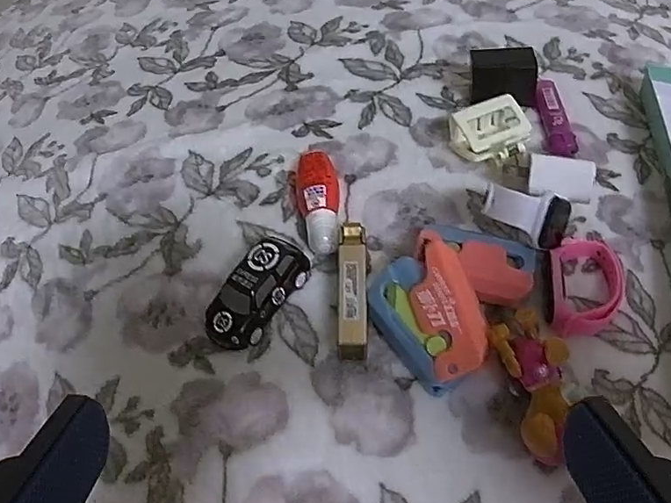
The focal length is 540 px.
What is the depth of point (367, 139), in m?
0.39
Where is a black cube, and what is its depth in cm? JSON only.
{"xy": [501, 71], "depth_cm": 37.5}
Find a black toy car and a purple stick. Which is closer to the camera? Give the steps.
Black toy car: at (258, 291), depth ≈ 29.7 cm
Purple stick: at (555, 117), depth ≈ 37.3 cm
Compare the depths: 29.7 < 37.3
Answer: black toy car
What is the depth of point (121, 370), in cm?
30.0
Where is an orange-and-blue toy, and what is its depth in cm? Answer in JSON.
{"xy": [436, 319], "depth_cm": 26.9}
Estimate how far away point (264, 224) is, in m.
0.35
